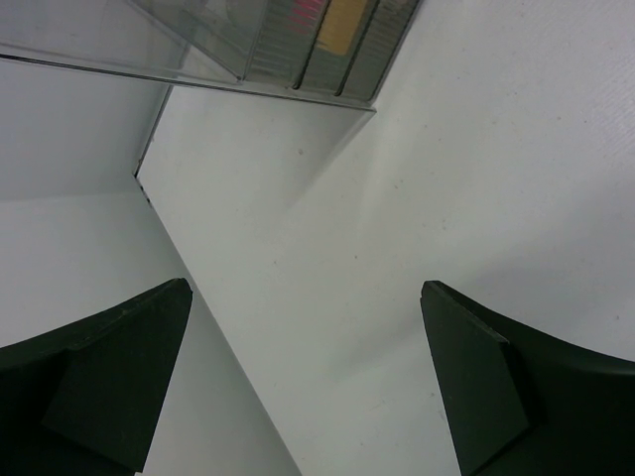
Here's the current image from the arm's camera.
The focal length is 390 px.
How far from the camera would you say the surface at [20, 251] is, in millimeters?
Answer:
Somewhere near 598 millimeters.
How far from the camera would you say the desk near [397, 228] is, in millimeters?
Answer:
Somewhere near 368 millimeters.
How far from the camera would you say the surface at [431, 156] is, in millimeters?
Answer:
Somewhere near 335 millimeters.
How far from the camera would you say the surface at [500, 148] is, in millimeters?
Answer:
Somewhere near 299 millimeters.
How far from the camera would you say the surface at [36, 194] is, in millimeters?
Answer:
Somewhere near 659 millimeters.
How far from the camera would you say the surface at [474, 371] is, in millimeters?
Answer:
Somewhere near 100 millimeters.
